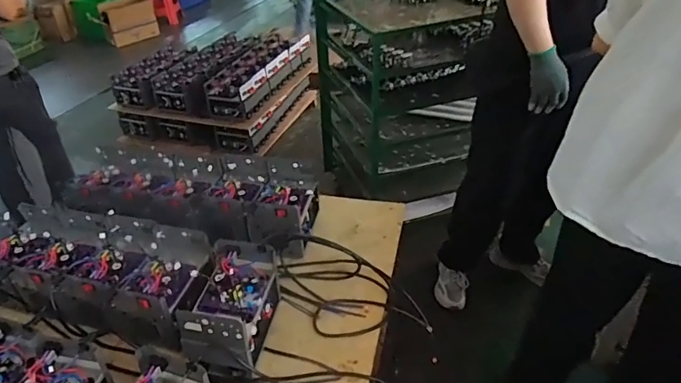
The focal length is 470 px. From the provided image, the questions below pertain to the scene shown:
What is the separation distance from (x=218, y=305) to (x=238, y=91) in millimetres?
1572

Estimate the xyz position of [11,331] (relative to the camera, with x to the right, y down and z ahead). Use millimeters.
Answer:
(-700, 298, 904)

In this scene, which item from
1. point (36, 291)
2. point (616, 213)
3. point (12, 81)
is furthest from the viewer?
point (12, 81)

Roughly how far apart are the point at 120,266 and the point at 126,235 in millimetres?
108

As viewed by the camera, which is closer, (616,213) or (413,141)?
(616,213)

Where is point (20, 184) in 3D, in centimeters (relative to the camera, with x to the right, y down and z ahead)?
(-149.3, -3.2, 201.6)

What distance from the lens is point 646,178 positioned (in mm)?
836

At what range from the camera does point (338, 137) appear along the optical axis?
222.6 cm

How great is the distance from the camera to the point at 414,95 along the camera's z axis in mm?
1829

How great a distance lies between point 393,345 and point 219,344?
0.673 meters

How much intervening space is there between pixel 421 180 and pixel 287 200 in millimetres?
890

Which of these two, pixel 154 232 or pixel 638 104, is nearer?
pixel 638 104

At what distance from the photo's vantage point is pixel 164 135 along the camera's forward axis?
104.82 inches

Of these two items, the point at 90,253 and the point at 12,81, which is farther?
the point at 12,81

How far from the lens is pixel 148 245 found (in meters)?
1.138

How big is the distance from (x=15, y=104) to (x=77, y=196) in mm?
919

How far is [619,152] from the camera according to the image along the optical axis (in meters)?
0.862

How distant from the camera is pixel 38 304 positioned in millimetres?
1098

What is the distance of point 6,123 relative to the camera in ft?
6.129

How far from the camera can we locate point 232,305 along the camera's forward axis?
39.04 inches

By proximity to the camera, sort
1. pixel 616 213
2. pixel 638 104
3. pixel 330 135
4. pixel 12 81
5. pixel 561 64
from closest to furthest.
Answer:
pixel 638 104 < pixel 616 213 < pixel 561 64 < pixel 12 81 < pixel 330 135

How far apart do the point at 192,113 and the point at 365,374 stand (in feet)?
6.323

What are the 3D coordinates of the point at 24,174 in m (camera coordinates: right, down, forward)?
(-1.470, -0.081, 2.014)
